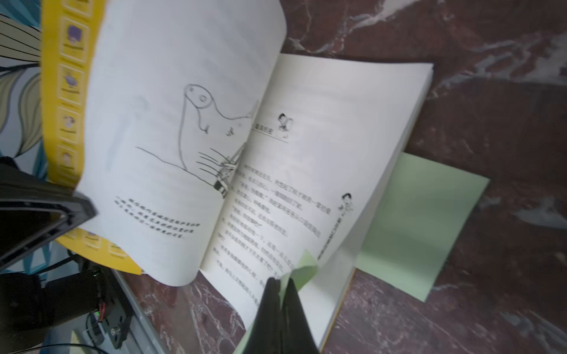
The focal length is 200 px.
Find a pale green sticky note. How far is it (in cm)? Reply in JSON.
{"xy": [432, 193], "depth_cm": 11.9}
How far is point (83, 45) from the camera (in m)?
0.131
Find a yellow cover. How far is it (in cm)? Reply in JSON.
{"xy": [71, 19], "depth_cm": 12.5}
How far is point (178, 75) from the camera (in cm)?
11.2
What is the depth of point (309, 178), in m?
0.138
